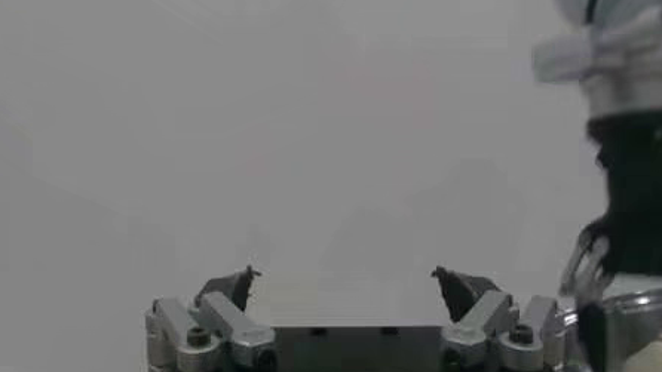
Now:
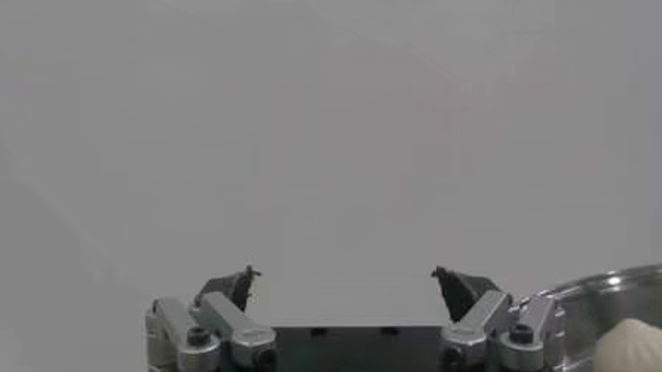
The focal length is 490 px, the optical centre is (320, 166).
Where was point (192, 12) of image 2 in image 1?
[214, 22]
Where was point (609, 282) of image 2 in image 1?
[637, 302]
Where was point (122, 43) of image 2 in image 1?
[145, 52]
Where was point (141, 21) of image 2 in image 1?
[164, 30]
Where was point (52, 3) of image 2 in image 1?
[77, 11]
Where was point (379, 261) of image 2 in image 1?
[397, 274]
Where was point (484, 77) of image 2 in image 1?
[506, 91]
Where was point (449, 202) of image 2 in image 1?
[469, 215]
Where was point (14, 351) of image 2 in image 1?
[31, 356]
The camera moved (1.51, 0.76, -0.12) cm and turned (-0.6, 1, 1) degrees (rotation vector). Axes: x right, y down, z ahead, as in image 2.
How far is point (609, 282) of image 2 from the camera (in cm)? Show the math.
In image 1: (637, 302)
Lens distortion: small
With the camera's turn undone = (637, 302) rotated by (0.6, -1, -1) degrees = (626, 290)
Shift in x = 626 − 609 = 17 px
Pixels from centre = 626 − 320 = 306 px
Depth = (focal length × move right − pixels from centre × move ahead) / shift = (490 × 1.51 − 306 × (-0.12)) / 17 = (739.9 − (-36.72)) / 17 = 776.62 / 17 = 45.7 cm
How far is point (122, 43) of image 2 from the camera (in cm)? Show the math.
In image 1: (145, 52)
Lens distortion: small
With the camera's turn undone = (145, 52) rotated by (0.6, -1, -1) degrees = (133, 49)
Shift in x = 133 − 122 = 11 px
Pixels from centre = 133 − 320 = -187 px
Depth = (focal length × move right − pixels from centre × move ahead) / shift = (490 × 1.51 − (-187) × (-0.12)) / 11 = (739.9 − 22.44) / 11 = 717.46 / 11 = 65.2 cm
